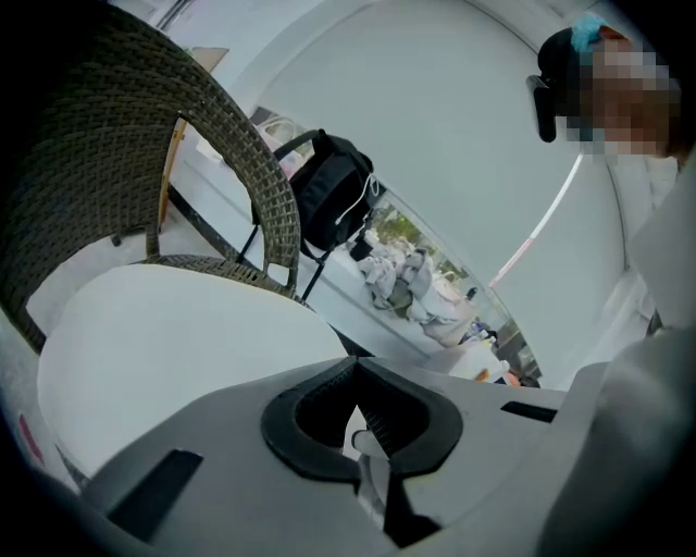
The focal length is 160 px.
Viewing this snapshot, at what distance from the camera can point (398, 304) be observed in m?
0.64

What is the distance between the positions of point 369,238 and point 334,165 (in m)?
0.43

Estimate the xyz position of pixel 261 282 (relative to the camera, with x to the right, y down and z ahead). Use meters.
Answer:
(-0.177, 0.007, 0.301)

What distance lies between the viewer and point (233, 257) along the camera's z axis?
0.71 meters

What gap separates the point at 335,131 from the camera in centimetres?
62.2

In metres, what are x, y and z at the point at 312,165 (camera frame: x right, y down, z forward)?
(-0.145, -0.430, 0.543)

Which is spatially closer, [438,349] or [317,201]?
[317,201]

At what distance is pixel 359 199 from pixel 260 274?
374mm

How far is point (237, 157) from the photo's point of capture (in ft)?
0.68

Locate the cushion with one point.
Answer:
(163, 348)

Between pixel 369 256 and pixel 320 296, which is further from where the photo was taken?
pixel 369 256

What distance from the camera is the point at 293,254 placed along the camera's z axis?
32.2 cm

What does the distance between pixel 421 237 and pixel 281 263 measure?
1078mm

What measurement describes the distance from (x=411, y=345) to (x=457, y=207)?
0.73m

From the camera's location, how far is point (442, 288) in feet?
2.44

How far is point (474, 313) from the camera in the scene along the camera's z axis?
0.65 metres

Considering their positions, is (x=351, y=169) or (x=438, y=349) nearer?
(x=351, y=169)

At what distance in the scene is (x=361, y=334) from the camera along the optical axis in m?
0.80
